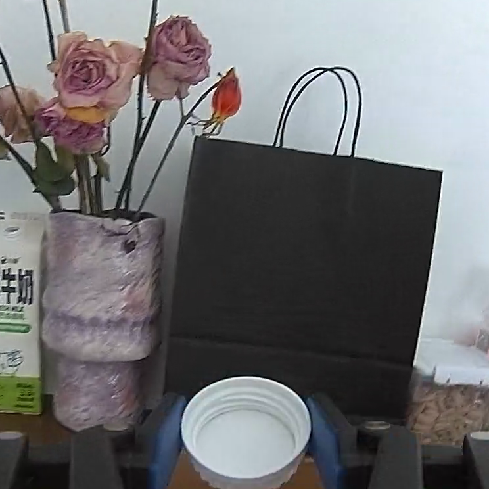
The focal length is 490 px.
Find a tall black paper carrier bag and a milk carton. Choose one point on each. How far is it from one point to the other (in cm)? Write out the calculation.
Tall black paper carrier bag: at (305, 257), depth ≈ 48.0 cm
Milk carton: at (13, 237), depth ≈ 49.4 cm
Gap across the image ≈ 31.5 cm
Depth gap = 49.4 − 48.0 = 1.4 cm
Total distance = √(gap across the image² + depth gap²) = √(31.5² + 1.4²) = 31.5 cm
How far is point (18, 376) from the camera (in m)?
0.515
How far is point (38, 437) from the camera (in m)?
0.485
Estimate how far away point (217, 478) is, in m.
0.124
